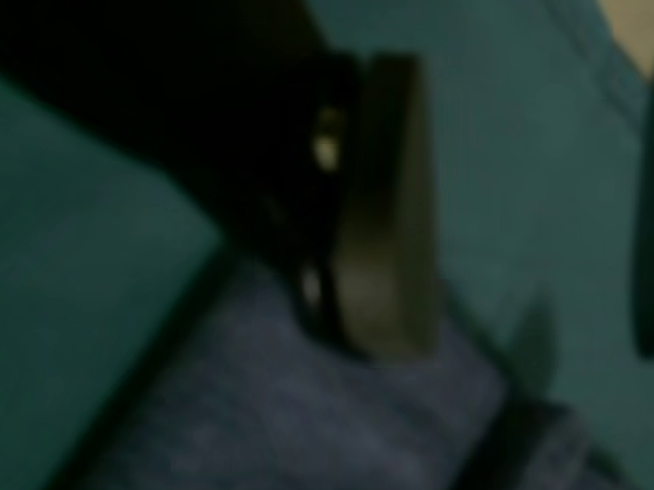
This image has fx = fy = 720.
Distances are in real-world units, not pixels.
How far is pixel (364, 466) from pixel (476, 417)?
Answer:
4.3 cm.
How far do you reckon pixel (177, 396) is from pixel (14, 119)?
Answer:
6.8 cm.
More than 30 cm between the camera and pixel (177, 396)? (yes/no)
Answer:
No.
